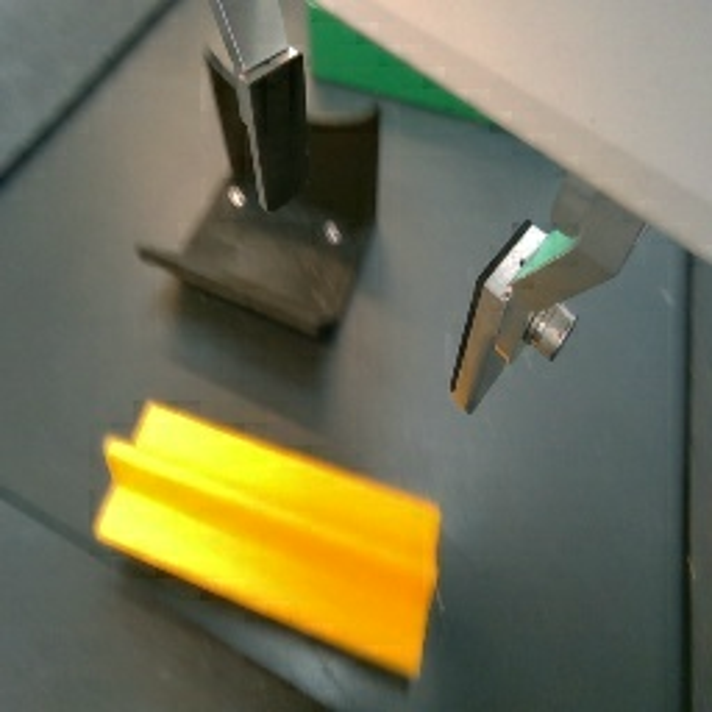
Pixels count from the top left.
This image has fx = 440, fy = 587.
What's the depth of the spot at pixel (95, 59) in this frame? -> 39.2cm
What's the depth of the spot at pixel (321, 109) in this frame? -> 37.5cm
What's the depth of the spot at pixel (290, 265) in this frame? -> 29.5cm
What's the depth of the spot at pixel (663, 616) in this frame? -> 20.9cm
What's the depth of the spot at pixel (212, 340) in this frame? -> 28.0cm
What's the depth of the spot at pixel (65, 304) in this frame? -> 29.5cm
Tell me the distance from the viewpoint to the spot at pixel (440, 337). -> 27.8cm
How far would I have to move to get from the spot at pixel (95, 59) to the spot at pixel (290, 265) in a straight line? -> 26.6cm
